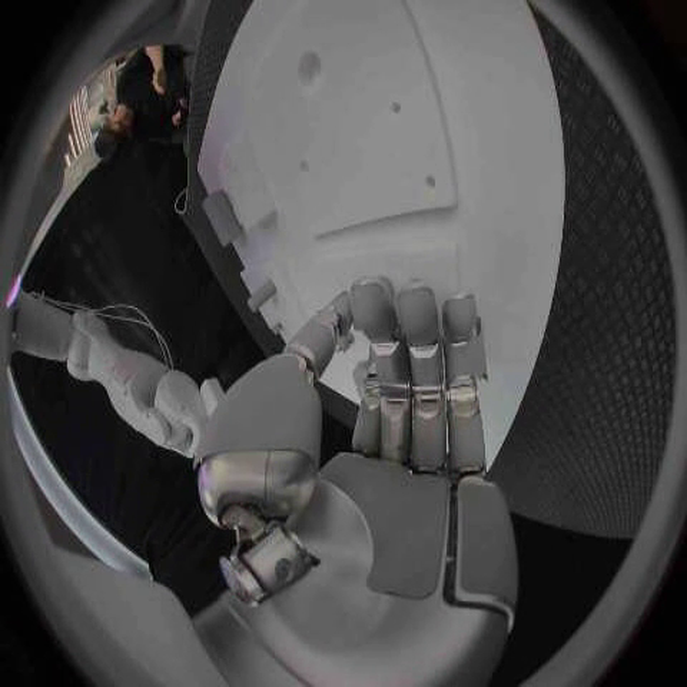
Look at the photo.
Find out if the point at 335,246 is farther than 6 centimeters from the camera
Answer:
yes
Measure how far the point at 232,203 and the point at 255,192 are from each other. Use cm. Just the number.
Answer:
9.3
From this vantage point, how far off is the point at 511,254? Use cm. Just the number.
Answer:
6.9
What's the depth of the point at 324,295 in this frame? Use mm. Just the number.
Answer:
183
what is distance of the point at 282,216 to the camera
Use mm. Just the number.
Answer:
161
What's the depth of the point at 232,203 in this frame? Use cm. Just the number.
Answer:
20.2
